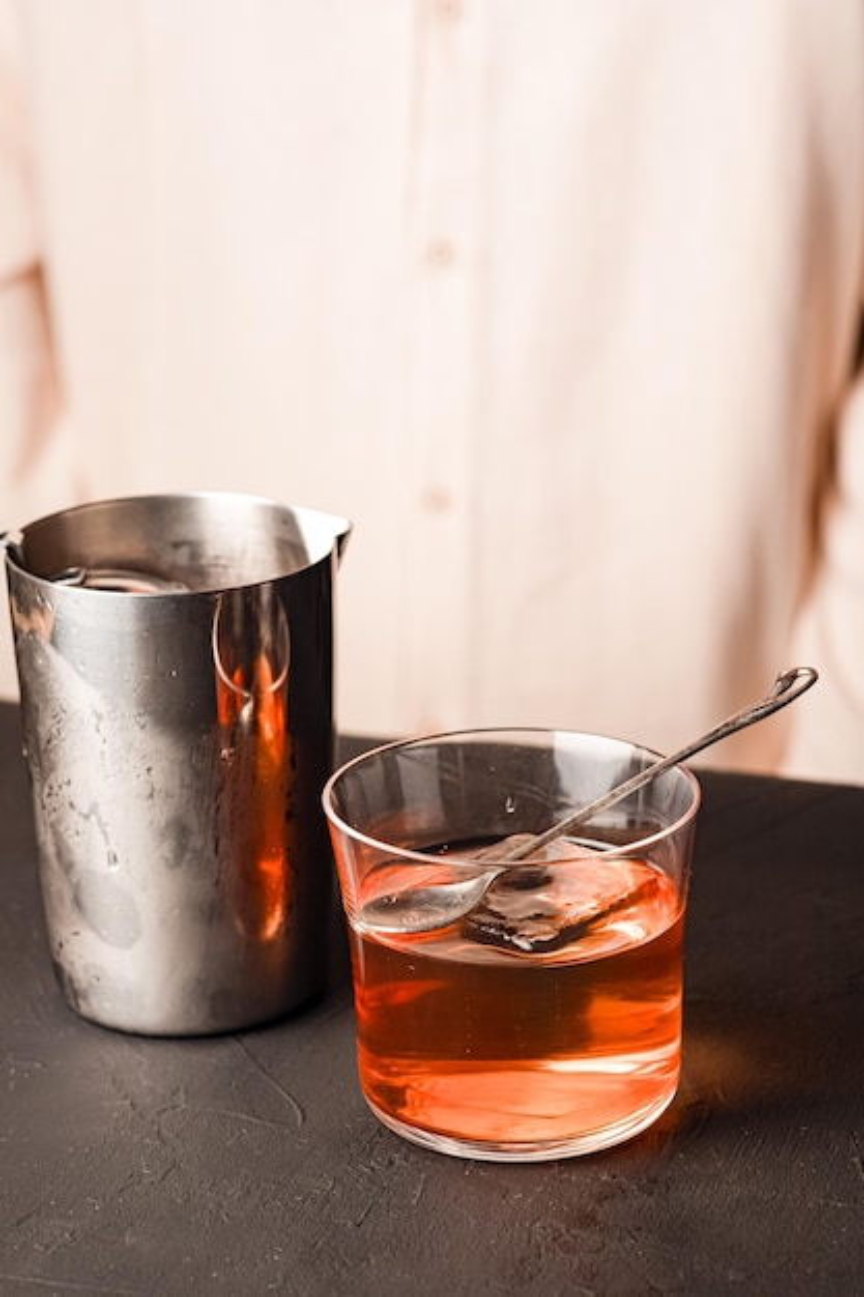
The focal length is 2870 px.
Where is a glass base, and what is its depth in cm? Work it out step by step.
Pixel: (529, 1148)
Edge pixels: (388, 1128), (670, 1103)
Apparent size = sqrt((670 - 388)^2 + (1128 - 1103)^2) = 283 px
True size ≈ 6.6 cm
Depth = focal length * true size / apparent size = 2870 * 6.6 / 283 = 66.9 cm
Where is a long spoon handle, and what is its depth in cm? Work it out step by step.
Pixel: (666, 763)
Edge pixels: (500, 858), (815, 672)
Apparent size = sqrt((815 - 500)^2 + (858 - 672)^2) = 366 px
True size ≈ 8.8 cm
Depth = focal length * true size / apparent size = 2870 * 8.8 / 366 = 69.0 cm
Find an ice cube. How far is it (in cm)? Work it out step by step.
Pixel: (554, 904)
Edge pixels: (463, 929), (649, 879)
Apparent size = sqrt((649 - 463)^2 + (929 - 879)^2) = 193 px
True size ≈ 4.4 cm
Depth = focal length * true size / apparent size = 2870 * 4.4 / 193 = 65.4 cm
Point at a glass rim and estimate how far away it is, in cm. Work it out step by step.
Pixel: (500, 734)
Edge pixels: (322, 792), (699, 784)
Apparent size = sqrt((699 - 322)^2 + (792 - 784)^2) = 377 px
True size ≈ 9.0 cm
Depth = focal length * true size / apparent size = 2870 * 9.0 / 377 = 68.5 cm
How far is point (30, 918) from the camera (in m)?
0.789
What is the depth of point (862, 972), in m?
0.752
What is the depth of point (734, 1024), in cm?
72.8
